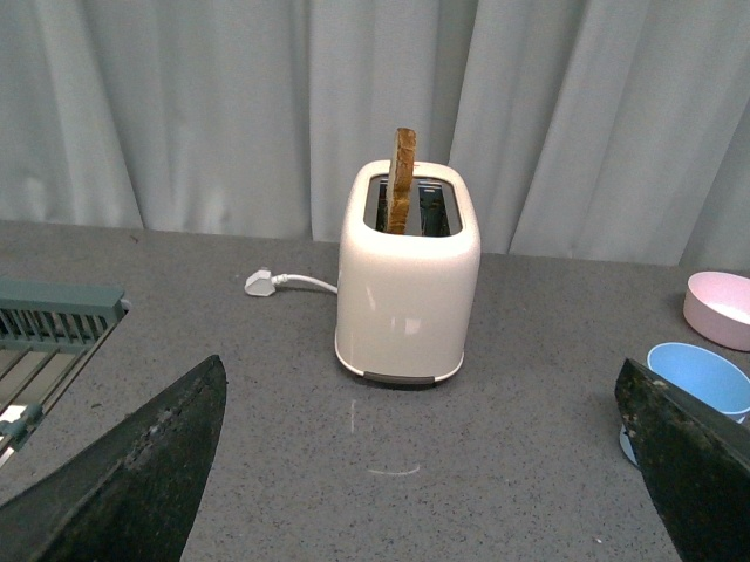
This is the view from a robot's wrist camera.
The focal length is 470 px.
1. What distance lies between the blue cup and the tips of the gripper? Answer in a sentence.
That's about 42.5 cm.
